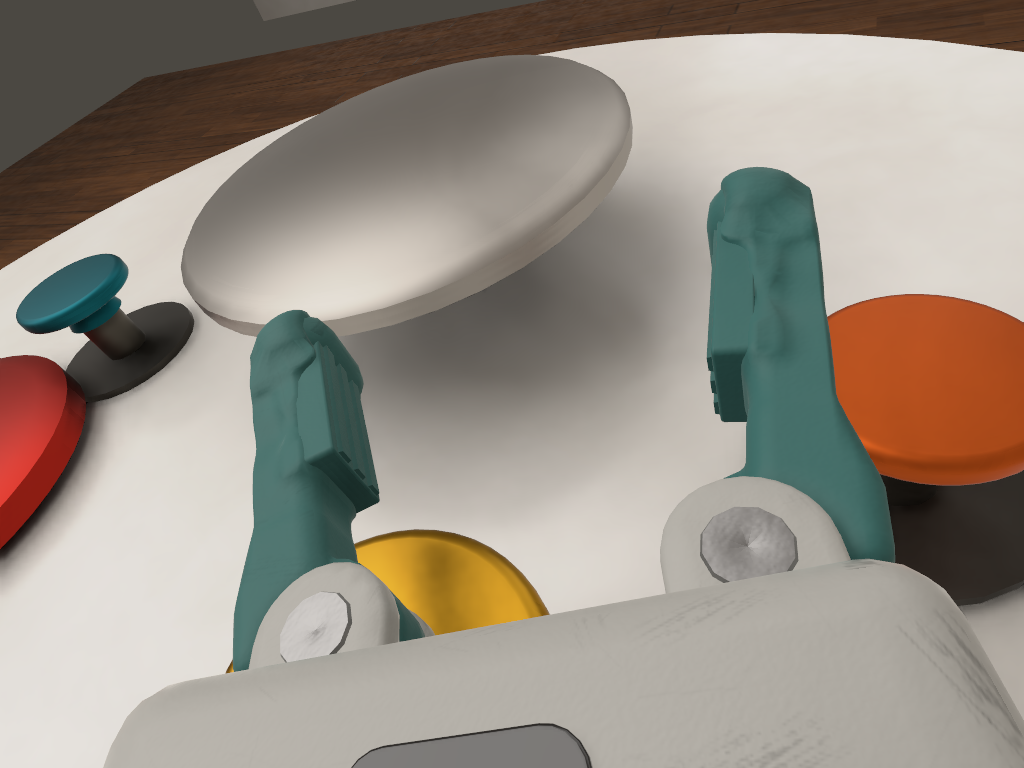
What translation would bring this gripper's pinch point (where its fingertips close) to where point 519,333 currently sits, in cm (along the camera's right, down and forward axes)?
(0.3, -0.9, 22.0)

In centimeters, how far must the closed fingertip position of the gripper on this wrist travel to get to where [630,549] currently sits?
15.0

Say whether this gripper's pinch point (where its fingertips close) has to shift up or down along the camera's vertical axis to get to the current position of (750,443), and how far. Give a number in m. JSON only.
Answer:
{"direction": "down", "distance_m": 0.026}

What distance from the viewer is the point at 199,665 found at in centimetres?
25.6

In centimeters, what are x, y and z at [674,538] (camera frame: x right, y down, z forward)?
(1.7, 1.7, 6.7)

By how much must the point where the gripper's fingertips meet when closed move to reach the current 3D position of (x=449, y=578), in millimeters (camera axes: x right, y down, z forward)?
(-14, 60, 11)

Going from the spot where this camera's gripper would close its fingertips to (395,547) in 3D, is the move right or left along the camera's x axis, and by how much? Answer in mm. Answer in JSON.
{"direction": "left", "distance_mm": 27}

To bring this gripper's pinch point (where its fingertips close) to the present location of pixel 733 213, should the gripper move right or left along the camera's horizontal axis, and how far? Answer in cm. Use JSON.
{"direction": "right", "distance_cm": 3.4}

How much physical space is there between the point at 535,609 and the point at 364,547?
4.5 cm

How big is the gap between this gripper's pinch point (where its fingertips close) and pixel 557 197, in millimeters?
147

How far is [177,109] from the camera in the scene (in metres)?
3.817

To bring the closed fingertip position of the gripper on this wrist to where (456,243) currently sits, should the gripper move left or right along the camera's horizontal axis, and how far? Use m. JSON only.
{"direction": "left", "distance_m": 0.023}

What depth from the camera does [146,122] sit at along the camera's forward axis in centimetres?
381.1

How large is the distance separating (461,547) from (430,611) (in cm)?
1.5

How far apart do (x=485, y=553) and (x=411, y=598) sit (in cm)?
1.8

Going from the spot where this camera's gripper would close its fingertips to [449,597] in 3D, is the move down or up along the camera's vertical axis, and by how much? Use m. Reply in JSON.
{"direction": "down", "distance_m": 0.063}

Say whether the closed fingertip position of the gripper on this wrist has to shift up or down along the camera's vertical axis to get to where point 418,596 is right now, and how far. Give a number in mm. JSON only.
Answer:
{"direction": "down", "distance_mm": 64}

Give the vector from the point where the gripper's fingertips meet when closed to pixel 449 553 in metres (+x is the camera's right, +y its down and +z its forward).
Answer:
(-0.015, 0.056, 0.015)

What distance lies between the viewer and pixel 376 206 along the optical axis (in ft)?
0.966

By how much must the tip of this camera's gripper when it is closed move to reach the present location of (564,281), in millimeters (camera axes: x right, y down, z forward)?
(30, -41, 240)
